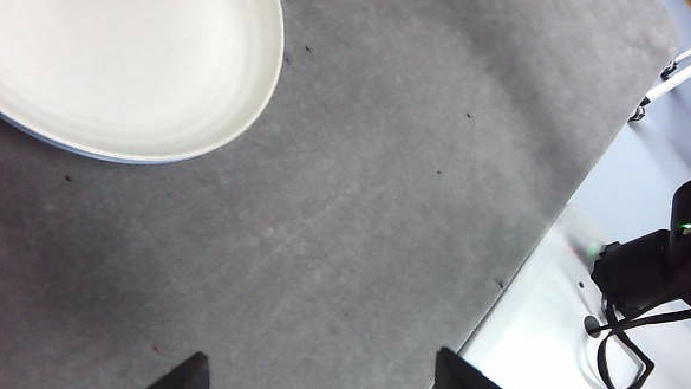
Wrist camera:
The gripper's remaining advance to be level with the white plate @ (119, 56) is 24.9 centimeters.
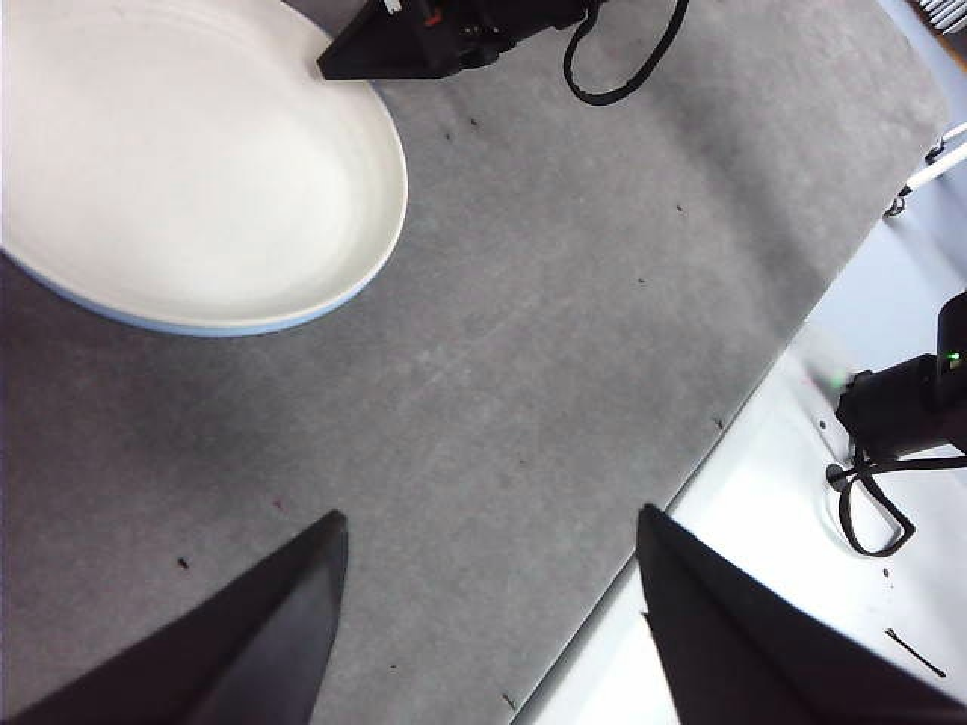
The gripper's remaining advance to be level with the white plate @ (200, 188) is 21.7 centimeters.
